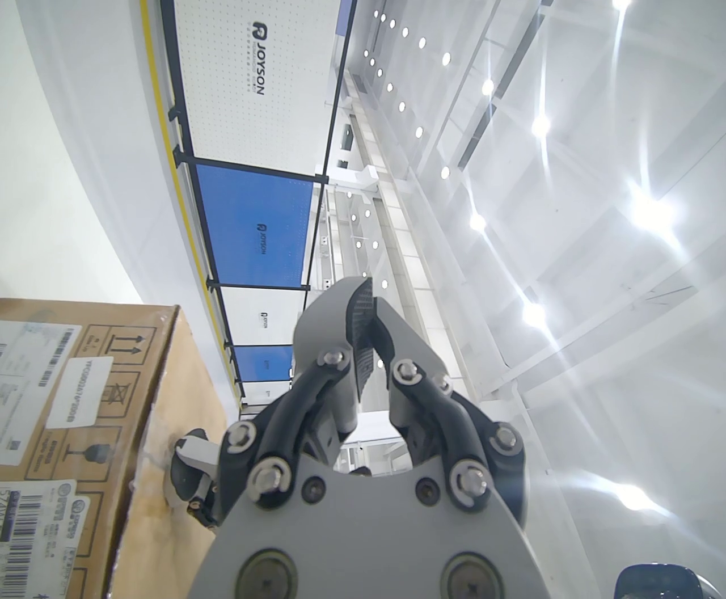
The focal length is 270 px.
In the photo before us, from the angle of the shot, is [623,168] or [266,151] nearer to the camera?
[266,151]

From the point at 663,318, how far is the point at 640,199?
153.5 centimetres

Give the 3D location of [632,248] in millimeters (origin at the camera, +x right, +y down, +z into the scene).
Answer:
(3410, -671, 3346)

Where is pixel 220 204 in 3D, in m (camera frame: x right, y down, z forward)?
(-1.350, -0.859, 2.399)

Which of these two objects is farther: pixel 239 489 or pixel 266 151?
pixel 266 151

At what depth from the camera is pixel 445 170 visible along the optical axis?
6123 mm

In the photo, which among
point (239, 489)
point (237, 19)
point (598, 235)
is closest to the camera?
point (239, 489)

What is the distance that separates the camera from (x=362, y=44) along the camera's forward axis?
26.793 feet

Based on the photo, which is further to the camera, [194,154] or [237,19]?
[194,154]

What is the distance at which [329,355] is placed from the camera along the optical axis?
3.56 inches

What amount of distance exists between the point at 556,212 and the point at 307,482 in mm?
5277

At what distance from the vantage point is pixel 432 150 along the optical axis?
21.243 ft

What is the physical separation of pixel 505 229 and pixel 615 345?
2.552 m

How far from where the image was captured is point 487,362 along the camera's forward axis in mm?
5099

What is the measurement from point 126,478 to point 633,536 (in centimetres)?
552.6

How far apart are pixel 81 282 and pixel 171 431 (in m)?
0.257

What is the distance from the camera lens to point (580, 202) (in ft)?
12.756

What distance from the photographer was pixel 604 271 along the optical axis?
363.0 centimetres

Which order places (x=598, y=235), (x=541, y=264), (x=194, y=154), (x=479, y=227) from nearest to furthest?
(x=194, y=154)
(x=598, y=235)
(x=541, y=264)
(x=479, y=227)

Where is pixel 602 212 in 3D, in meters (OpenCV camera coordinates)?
(3.231, -1.219, 3.631)

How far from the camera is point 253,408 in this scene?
5.555 metres

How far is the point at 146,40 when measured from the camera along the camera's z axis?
1.410 meters

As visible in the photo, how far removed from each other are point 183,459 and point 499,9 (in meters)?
7.625
